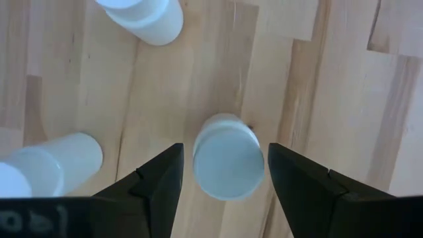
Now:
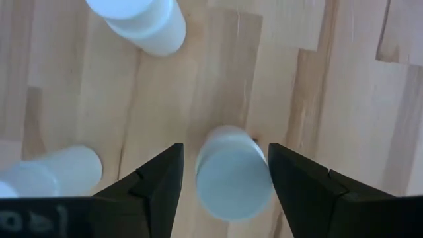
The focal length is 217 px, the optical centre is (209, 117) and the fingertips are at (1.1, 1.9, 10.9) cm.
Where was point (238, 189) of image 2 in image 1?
[233, 170]
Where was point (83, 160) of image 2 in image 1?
[84, 147]
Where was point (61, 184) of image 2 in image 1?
[64, 170]
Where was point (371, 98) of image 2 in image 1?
[362, 88]
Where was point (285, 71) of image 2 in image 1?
[280, 61]
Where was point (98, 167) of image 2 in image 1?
[98, 154]
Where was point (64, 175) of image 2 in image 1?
[67, 161]
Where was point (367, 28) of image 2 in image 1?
[360, 19]
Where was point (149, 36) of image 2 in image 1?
[146, 26]
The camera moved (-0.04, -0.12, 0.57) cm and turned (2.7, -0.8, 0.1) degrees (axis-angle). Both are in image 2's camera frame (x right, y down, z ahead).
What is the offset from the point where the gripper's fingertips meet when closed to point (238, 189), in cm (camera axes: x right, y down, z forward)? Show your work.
Match in image 1: (233, 170)
Lens distortion: small
Corrected for the turn = (233, 170) rotated by (-2.7, 0.8, -0.1) degrees = (237, 181)
Parallax in y = 181 - 189 = -8 px, too small to triangulate
Estimated depth ~ 9.9 cm
Right of the camera = (x - centre x) * depth / focal length = (238 - 209) * 9.9 / 217 = 1.3 cm
Down from the camera = (y - centre y) * depth / focal length = (189 - 117) * 9.9 / 217 = 3.3 cm
Offset = (right, down, depth) - fingertips = (1.3, 3.3, 9.9) - (1.1, 1.9, 10.9) = (0.2, 1.4, -1.0) cm
Would the fingertips close on that exact spot? maybe
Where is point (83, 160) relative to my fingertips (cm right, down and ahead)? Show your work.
Match in image 1: (84, 147)
Lens distortion: small
Corrected for the turn = (84, 147) rotated by (-2.7, 0.8, -0.1) degrees = (87, 157)
Parallax in x = 87 - 83 = 4 px, too small to triangulate
Estimated depth ~ 15.6 cm
Right of the camera ~ -9.2 cm
Down from the camera ~ 3.2 cm
Offset = (right, down, depth) - fingertips = (-9.2, 3.2, 15.6) - (1.1, 1.9, 10.9) = (-10.3, 1.3, 4.7) cm
Would the fingertips close on that exact spot? no
